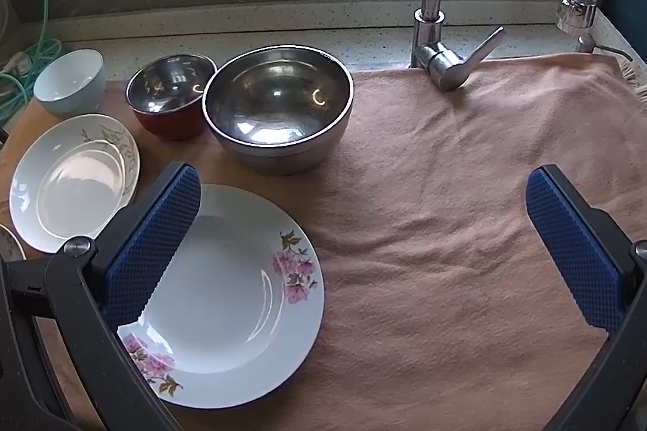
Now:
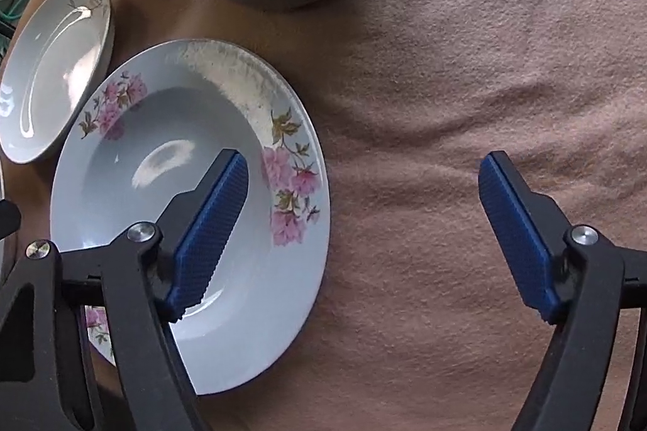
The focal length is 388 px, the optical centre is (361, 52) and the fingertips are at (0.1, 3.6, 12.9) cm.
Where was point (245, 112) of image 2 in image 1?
[262, 232]
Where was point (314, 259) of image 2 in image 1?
[316, 307]
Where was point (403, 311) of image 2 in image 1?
[364, 339]
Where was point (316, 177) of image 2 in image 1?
[313, 265]
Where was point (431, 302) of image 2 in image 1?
[380, 333]
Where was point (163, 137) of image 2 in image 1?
[197, 246]
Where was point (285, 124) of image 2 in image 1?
[290, 238]
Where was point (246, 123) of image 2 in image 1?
[263, 239]
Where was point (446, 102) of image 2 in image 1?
[377, 229]
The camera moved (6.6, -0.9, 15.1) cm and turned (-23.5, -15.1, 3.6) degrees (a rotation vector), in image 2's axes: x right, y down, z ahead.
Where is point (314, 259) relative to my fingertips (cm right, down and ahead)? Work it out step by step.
Match in image 1: (316, 307)
Lens distortion: too large to triangulate
Estimated depth: about 14.2 cm
Right of the camera: about -1.9 cm
Down from the camera: about 8.5 cm
Offset = (right, down, depth) - fingertips = (-1.9, 8.5, 14.2) - (0.1, 3.6, 12.9) = (-2.0, 4.9, 1.3) cm
Between the fingers? no
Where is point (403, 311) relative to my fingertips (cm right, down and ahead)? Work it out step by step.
Match in image 1: (364, 339)
Lens distortion: too large to triangulate
Estimated depth: about 14.3 cm
Right of the camera: about 1.9 cm
Down from the camera: about 11.5 cm
Offset = (right, down, depth) - fingertips = (1.9, 11.5, 14.3) - (0.1, 3.6, 12.9) = (1.8, 7.9, 1.4) cm
Between the fingers? no
